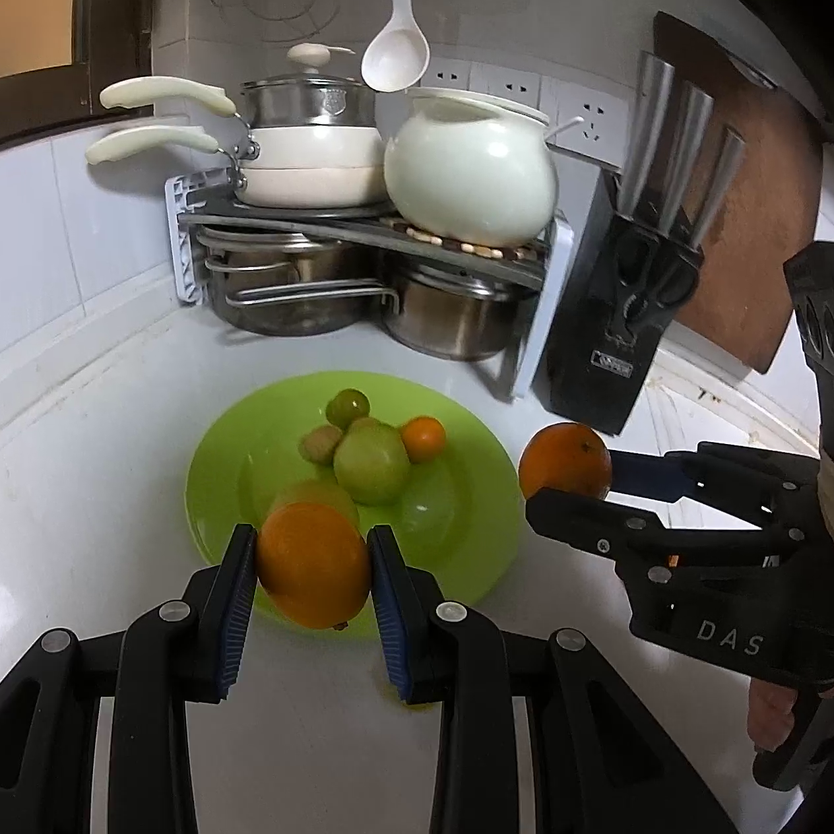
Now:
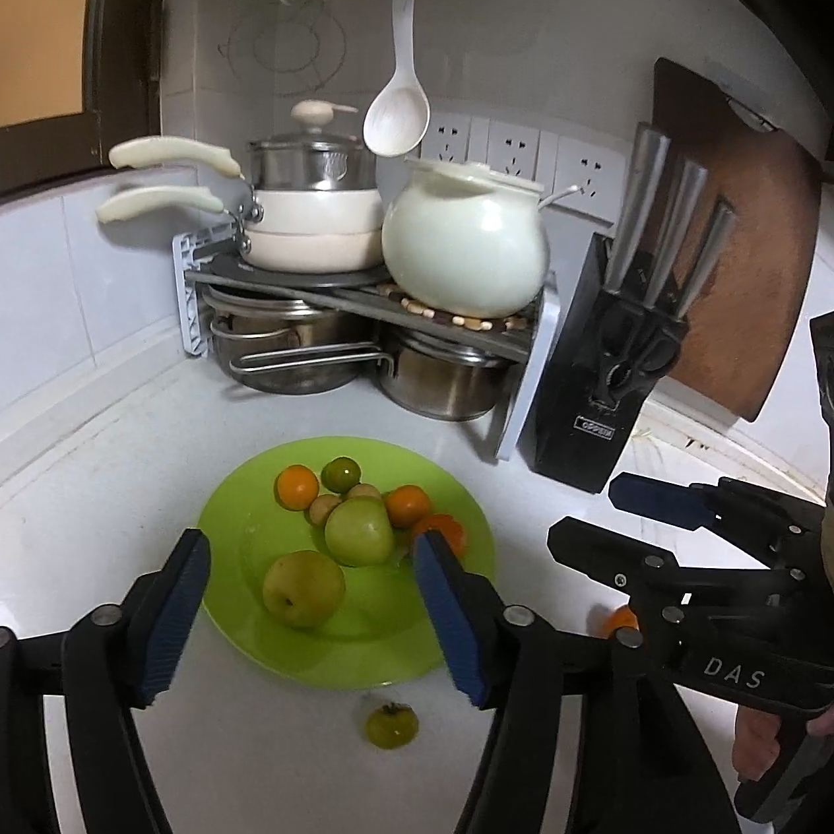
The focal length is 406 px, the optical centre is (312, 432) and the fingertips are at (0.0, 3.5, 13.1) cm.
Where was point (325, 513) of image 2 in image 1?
[332, 447]
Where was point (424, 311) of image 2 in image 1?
[431, 238]
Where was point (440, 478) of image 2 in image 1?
[455, 410]
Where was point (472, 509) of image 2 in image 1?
[489, 442]
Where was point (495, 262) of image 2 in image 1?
[504, 186]
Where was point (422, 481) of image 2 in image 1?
[436, 413]
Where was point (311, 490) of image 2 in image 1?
[316, 425]
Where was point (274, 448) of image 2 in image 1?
[275, 384]
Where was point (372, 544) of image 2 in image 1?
[388, 473]
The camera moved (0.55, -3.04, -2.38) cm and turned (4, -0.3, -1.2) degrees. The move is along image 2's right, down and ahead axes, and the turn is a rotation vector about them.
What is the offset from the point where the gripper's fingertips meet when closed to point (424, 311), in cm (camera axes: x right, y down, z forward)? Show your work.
Match in image 1: (431, 238)
Lens distortion: too large to triangulate
Depth by eye ≈ 32.5 cm
Right of the camera ≈ 9.6 cm
Down from the camera ≈ -10.3 cm
Offset = (right, down, depth) - fingertips = (9.6, -10.3, 32.5) - (0.0, 3.5, 13.1) = (9.6, -13.8, 19.4) cm
Between the fingers? no
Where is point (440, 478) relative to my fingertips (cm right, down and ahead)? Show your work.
Match in image 1: (455, 410)
Lens distortion: small
With the camera's turn undone = (455, 410) rotated by (-4, 0.3, 1.2) degrees = (457, 441)
Parallax in y = 441 - 478 = -37 px
Pixels from centre = 441 - 432 = 9 px
Depth = (focal length × move down - pixels from centre × move ahead) / parallax = (406 × (-3.04) - 9 × (-2.38)) / (-37) = (-1234.24 - (-21.42)) / (-37) = -1212.82 / (-37) = 32.8 cm
Right of the camera ≈ 10.7 cm
Down from the camera ≈ 3.8 cm
Offset = (right, down, depth) - fingertips = (10.7, 3.8, 32.8) - (0.0, 3.5, 13.1) = (10.7, 0.3, 19.7) cm
Between the fingers? no
